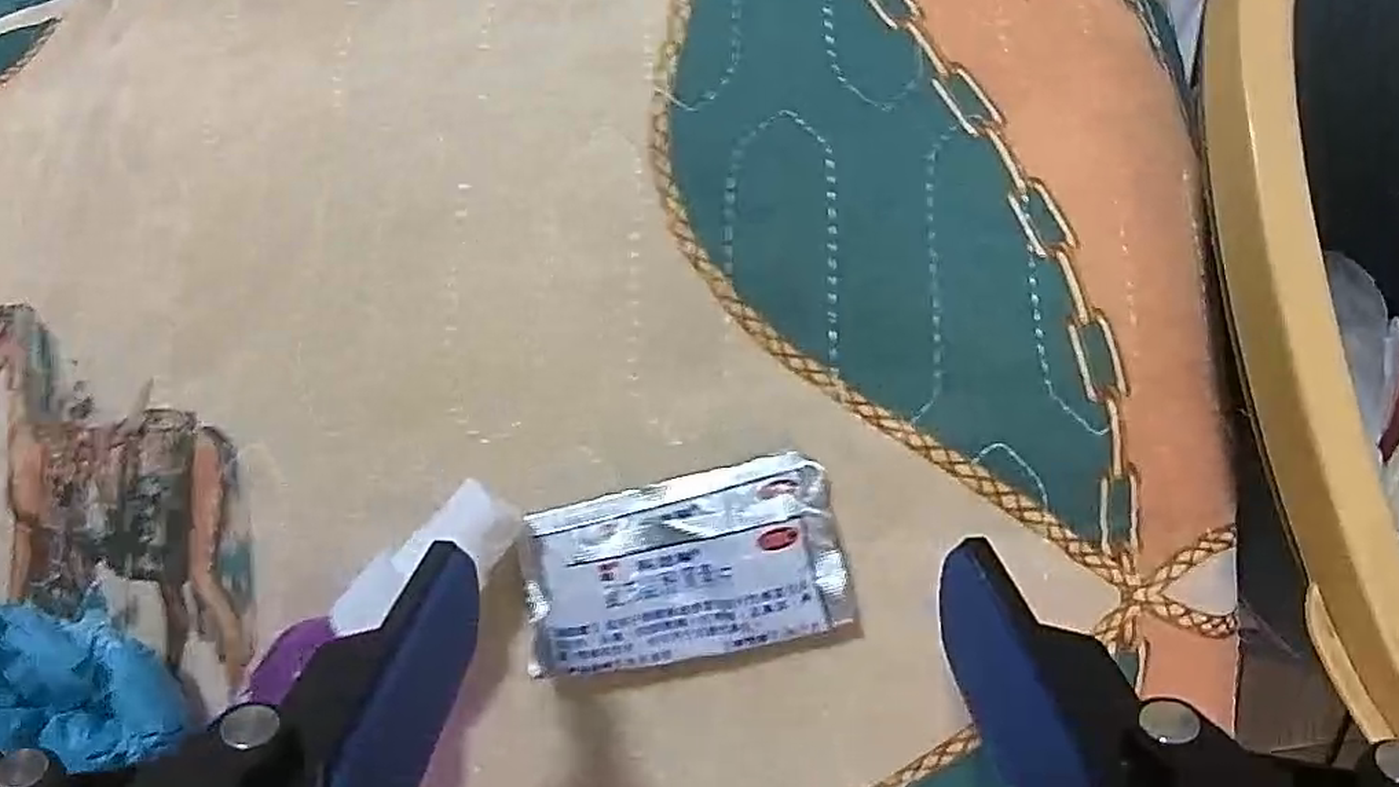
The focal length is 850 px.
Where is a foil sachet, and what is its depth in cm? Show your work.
Pixel: (687, 584)
Endpoints: (660, 482), (699, 662)
Span in the image = √((699 - 660)² + (662 - 482)²) = 184 px
True span ≈ 3.2 cm
Depth = focal length × true span / span in the image = 850 × 3.2 / 184 = 14.8 cm
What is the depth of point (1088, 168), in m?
0.152
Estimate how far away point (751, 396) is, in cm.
15.0
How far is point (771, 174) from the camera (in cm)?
15.9
